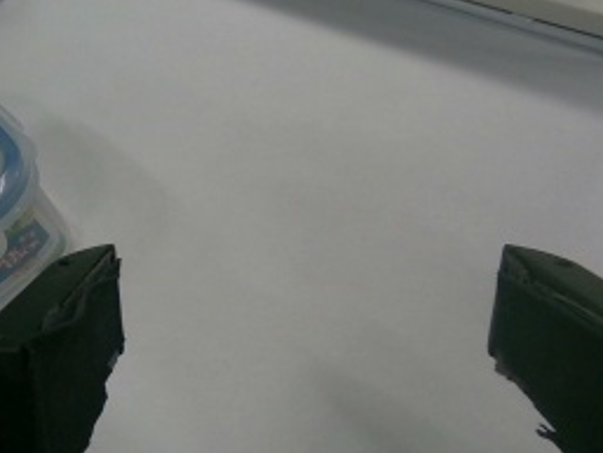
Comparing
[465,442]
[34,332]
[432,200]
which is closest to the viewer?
[34,332]

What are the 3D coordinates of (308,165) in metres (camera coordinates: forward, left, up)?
(0.202, -0.002, 0.024)

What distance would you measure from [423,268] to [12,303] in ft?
0.436

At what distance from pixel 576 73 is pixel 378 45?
82 millimetres

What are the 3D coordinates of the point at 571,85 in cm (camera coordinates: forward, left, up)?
(21.7, -10.9, 5.7)

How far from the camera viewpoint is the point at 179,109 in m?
0.225

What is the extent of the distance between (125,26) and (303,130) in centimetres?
12.3

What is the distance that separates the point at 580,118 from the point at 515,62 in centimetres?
3.9

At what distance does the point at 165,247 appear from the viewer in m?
0.185

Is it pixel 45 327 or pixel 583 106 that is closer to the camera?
pixel 45 327

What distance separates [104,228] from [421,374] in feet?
0.411

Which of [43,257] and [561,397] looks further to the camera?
[43,257]

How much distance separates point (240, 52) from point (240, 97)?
30 millimetres

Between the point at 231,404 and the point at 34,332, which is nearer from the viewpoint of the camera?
the point at 34,332

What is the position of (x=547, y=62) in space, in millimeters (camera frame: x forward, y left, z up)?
(226, -103, 69)

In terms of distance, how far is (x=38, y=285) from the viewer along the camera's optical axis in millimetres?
77

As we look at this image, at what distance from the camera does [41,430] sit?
0.205 ft

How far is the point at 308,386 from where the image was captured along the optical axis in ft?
0.507

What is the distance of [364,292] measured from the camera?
0.171m

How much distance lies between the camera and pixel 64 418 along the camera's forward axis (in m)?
0.068

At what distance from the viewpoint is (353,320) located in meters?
0.166

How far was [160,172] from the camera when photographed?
205 millimetres

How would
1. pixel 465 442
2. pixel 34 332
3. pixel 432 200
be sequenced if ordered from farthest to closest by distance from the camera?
pixel 432 200 > pixel 465 442 > pixel 34 332
